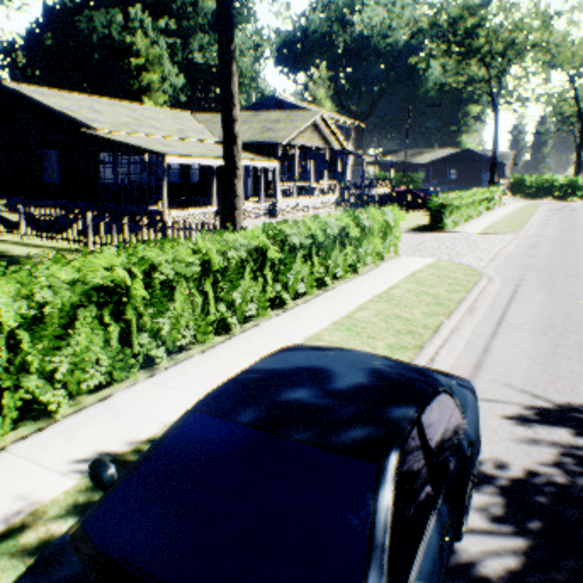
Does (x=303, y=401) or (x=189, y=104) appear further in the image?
(x=189, y=104)

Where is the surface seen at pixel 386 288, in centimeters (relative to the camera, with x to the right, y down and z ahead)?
(245, -8, 1434)

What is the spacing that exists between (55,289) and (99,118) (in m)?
23.2

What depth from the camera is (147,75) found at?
54.1m

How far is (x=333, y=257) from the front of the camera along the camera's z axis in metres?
14.1

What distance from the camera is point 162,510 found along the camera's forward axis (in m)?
2.90

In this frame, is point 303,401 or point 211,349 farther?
point 211,349

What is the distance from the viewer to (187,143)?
97.6 ft

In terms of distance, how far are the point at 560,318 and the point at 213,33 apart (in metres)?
65.9

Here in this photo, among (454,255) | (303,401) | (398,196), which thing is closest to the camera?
(303,401)

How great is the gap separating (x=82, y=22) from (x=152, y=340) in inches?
2563

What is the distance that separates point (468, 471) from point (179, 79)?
70.5m

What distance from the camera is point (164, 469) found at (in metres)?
3.13

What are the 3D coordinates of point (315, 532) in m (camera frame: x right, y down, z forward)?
(0.11, 1.20, 2.70)

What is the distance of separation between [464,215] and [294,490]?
32.8 metres

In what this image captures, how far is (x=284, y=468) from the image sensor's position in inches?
119

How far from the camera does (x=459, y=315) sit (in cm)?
1199

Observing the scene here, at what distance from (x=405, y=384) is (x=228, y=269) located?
6223 mm

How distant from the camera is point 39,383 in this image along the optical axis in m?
6.21

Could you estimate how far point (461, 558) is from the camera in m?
4.54

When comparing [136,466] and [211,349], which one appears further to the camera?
[211,349]

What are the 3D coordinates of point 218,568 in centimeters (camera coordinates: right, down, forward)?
(-36, 134, 261)

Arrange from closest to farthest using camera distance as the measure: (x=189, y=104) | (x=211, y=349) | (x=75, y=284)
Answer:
(x=75, y=284) < (x=211, y=349) < (x=189, y=104)
